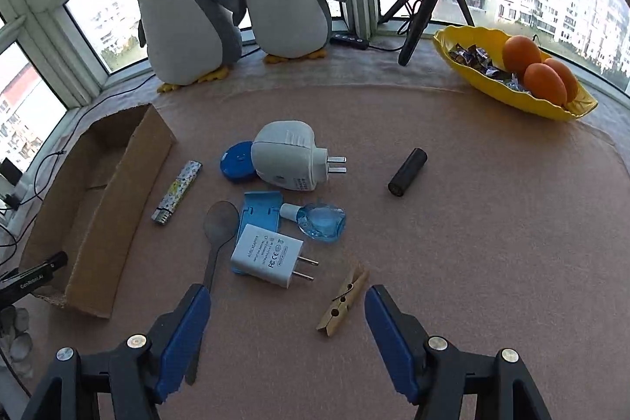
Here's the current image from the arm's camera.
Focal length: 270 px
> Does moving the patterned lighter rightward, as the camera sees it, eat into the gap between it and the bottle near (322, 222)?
yes
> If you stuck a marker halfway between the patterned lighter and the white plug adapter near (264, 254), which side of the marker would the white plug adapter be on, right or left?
right
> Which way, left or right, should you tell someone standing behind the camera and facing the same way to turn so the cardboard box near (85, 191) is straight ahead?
left
